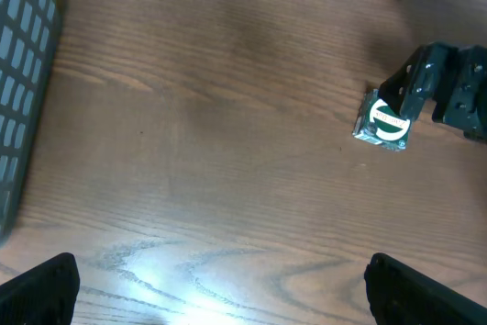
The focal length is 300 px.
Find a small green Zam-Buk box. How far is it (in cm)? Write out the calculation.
Location: (381, 128)
Endpoints: (360, 112), (409, 127)
Size in pixels = sqrt((409 - 360)**2 + (127 - 112)**2) = 51 px
Actual size ~ 6.4 cm
Distance = focal length * actual size / size in pixels = 300 * 6.4 / 51 = 37.6 cm
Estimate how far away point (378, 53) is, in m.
0.41
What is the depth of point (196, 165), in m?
0.38
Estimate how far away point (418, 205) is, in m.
0.40
